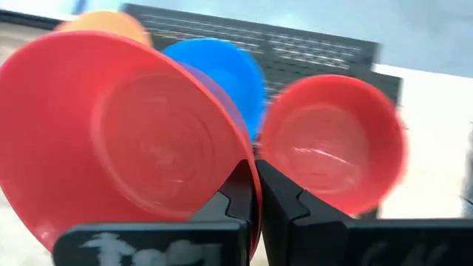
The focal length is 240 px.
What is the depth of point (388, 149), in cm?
20.7
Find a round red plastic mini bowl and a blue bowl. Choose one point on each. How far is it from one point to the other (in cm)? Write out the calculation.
Round red plastic mini bowl: pixel (334, 141), depth ≈ 23.1 cm
Blue bowl: pixel (225, 63), depth ≈ 24.2 cm
Difference in the image plane ≈ 13.1 cm
Depth difference = 24.2 - 23.1 = 1.1 cm
Straight-line distance = √(difference in the image plane² + depth difference²) = √(13.1² + 1.1²) = 13.1 cm
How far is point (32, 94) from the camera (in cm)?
11.4
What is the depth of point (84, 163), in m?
0.141
